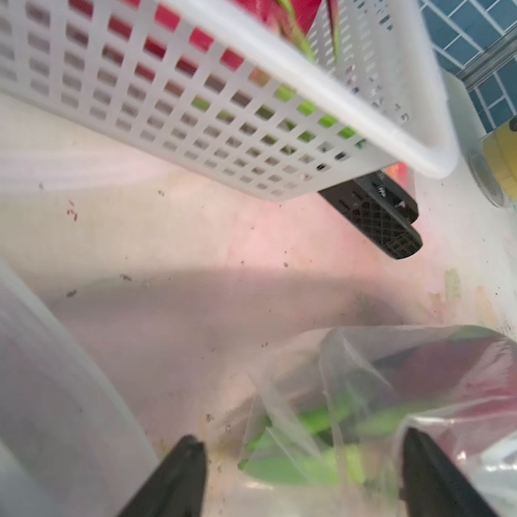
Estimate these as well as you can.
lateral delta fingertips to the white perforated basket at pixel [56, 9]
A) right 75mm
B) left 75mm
B) left 75mm
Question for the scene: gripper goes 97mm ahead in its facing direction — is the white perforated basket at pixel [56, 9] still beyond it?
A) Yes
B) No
B) No
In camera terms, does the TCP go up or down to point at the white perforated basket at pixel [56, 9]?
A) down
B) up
B) up
